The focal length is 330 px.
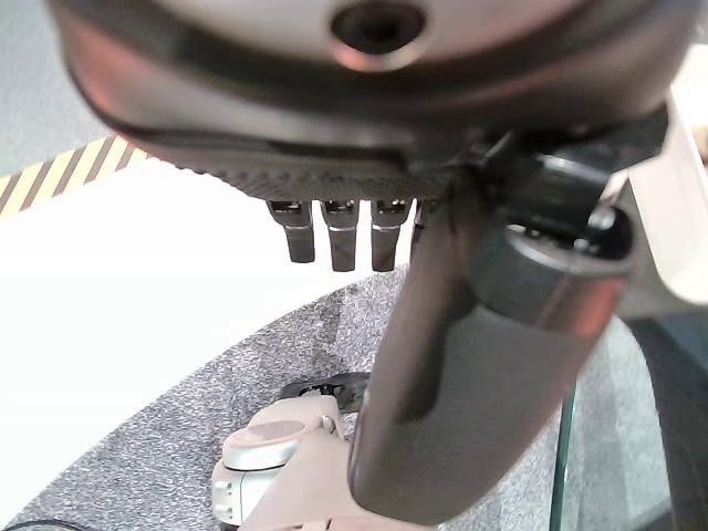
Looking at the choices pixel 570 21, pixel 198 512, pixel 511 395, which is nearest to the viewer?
pixel 570 21

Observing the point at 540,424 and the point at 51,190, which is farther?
the point at 51,190

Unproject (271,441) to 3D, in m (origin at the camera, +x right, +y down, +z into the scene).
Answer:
(-0.093, 0.154, 0.315)

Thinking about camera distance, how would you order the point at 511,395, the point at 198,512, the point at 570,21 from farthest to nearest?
the point at 198,512, the point at 511,395, the point at 570,21

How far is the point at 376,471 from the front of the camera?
9.8cm

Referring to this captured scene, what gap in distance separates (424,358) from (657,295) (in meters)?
0.386

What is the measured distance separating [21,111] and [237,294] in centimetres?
58.3

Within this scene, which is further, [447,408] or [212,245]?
[212,245]

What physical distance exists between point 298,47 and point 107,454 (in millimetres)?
729

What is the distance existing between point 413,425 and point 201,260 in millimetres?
643

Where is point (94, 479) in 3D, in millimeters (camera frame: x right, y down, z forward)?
(-446, 325, 533)

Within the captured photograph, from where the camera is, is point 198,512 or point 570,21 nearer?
point 570,21

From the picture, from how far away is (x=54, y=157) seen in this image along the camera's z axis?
644 millimetres

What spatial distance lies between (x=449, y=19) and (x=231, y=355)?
25.49 inches

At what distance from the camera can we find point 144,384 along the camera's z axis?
1.897 feet

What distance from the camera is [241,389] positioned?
0.598m

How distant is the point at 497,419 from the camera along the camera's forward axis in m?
0.069

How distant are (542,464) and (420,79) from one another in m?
0.761

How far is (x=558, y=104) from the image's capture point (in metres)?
0.046

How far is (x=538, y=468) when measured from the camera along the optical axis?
2.046 feet

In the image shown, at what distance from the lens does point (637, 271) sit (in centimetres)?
33.6

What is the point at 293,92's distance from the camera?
1.82 inches

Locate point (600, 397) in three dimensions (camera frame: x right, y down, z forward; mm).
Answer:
(454, 236, 658)
